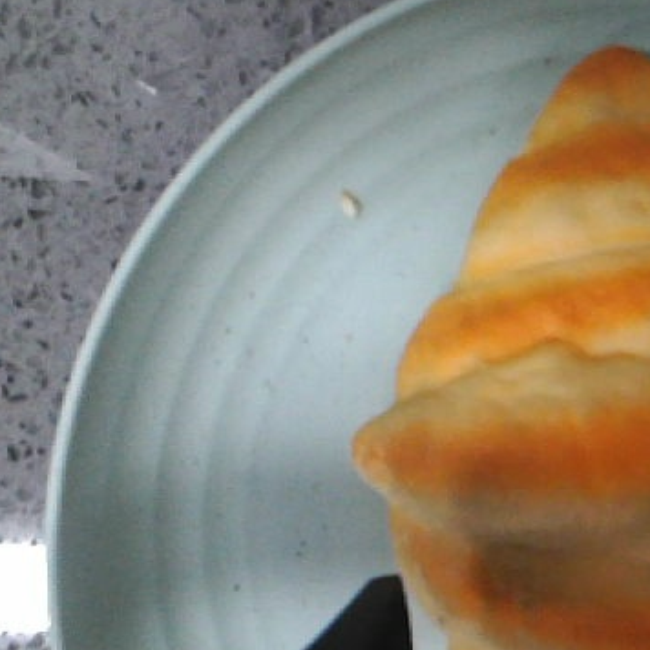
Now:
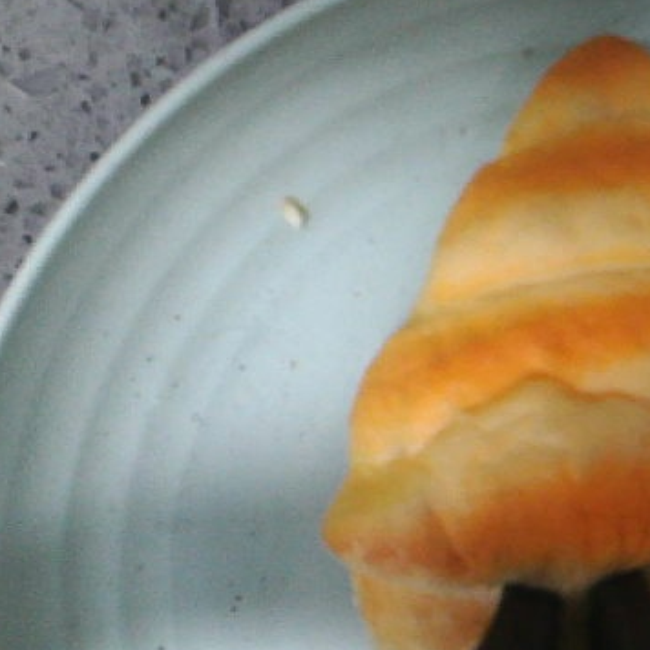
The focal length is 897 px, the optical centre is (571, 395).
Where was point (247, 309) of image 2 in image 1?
[309, 289]
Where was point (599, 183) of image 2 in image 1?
[612, 170]
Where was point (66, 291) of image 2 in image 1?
[163, 268]
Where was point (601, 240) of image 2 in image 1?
[614, 218]
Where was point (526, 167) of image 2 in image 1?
[549, 158]
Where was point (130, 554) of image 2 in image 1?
[210, 502]
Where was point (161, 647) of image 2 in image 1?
[237, 586]
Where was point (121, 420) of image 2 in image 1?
[204, 384]
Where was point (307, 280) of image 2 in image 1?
[360, 264]
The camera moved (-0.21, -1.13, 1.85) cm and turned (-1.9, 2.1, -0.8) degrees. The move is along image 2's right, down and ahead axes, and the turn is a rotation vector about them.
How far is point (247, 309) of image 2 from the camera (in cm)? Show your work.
In image 1: (309, 289)
Lens distortion: small
Corrected for the turn = (309, 289) rotated by (1.9, -2.1, 0.8) degrees = (273, 253)
Shift in y = 253 − 309 = -56 px
Pixels from centre = 253 − 395 = -142 px
Depth = (focal length × move down − pixels from centre × move ahead) ÷ shift = (897 × (-1.13) − (-142) × 1.85) ÷ (-56) = (-1013.61 − (-262.7)) ÷ (-56) = -750.91 ÷ (-56) = 13.4 cm
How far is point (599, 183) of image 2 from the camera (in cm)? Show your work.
In image 1: (612, 170)
Lens distortion: small
Corrected for the turn = (612, 170) rotated by (1.9, -2.1, 0.8) degrees = (583, 139)
Shift in y = 139 − 183 = -44 px
Pixels from centre = 139 − 395 = -256 px
Depth = (focal length × move down − pixels from centre × move ahead) ÷ shift = (897 × (-1.13) − (-256) × 1.85) ÷ (-44) = (-1013.61 − (-473.6)) ÷ (-44) = -540.01 ÷ (-44) = 12.3 cm
